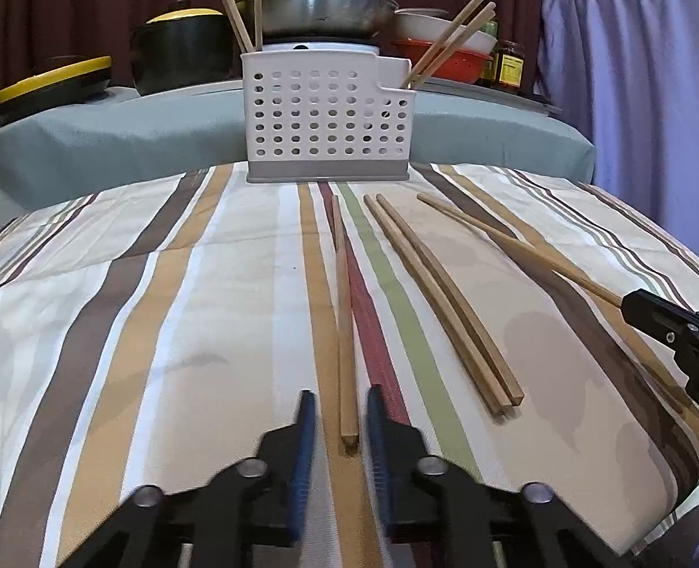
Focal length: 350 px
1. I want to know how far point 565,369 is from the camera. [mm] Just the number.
149
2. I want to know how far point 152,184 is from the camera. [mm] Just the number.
376
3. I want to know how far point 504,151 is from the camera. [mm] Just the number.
553
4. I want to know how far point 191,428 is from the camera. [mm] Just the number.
115
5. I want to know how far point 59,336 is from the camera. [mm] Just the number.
147
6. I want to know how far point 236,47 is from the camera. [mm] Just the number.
579
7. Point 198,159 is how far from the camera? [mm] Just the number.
463
